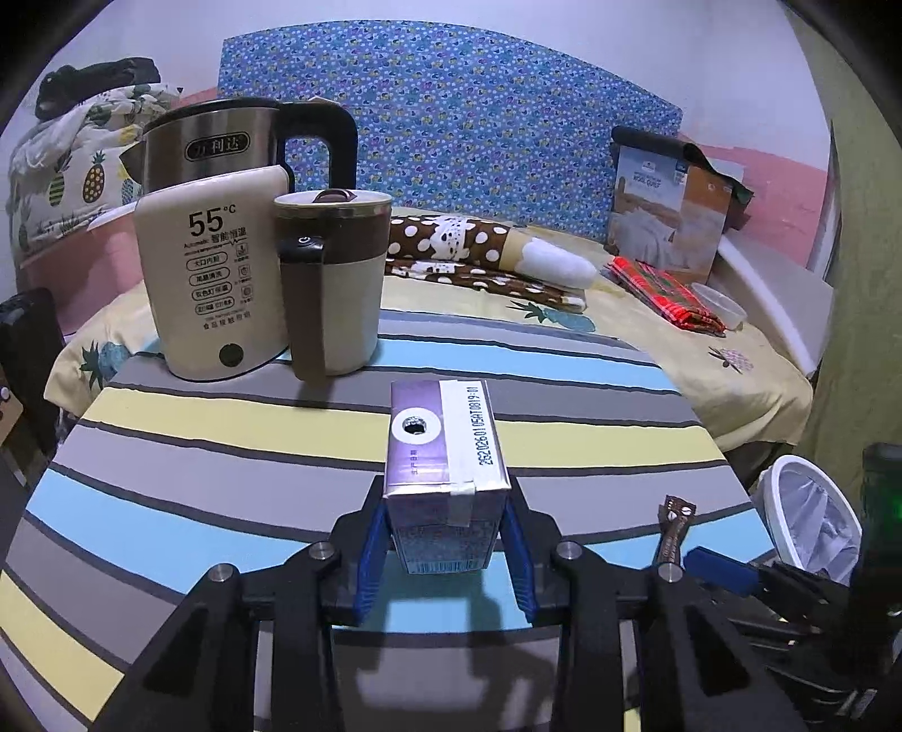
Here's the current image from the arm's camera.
Looking at the purple drink carton at (446, 473), how wide is it? Roughly is fine.
0.04 m
Between the steel kettle at (242, 133) and the purple drink carton at (446, 473), which is at greater depth?
The steel kettle
